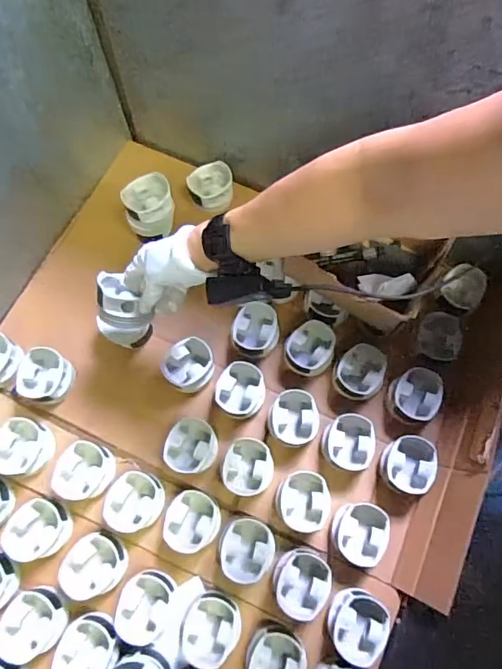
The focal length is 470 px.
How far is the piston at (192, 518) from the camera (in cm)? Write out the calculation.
Edges: (191, 489), (191, 554)
Real span ≈ 8.9 cm
Span in pixels = 554 - 489 = 65 px
Distance = focal length × real span / span in pixels = 470 × 8.9 / 65 = 64.4 cm
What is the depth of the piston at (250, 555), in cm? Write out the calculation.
Edges: (246, 516), (246, 586)
Real span ≈ 9.3 cm
Span in pixels = 586 - 516 = 70 px
Distance = focal length × real span / span in pixels = 470 × 9.3 / 70 = 62.4 cm
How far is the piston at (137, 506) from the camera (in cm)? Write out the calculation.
Edges: (133, 470), (133, 534)
Real span ≈ 8.8 cm
Span in pixels = 534 - 470 = 64 px
Distance = focal length × real span / span in pixels = 470 × 8.8 / 64 = 64.6 cm
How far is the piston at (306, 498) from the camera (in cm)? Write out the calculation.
Edges: (303, 470), (303, 534)
Real span ≈ 9.0 cm
Span in pixels = 534 - 470 = 64 px
Distance = focal length × real span / span in pixels = 470 × 9.0 / 64 = 66.1 cm
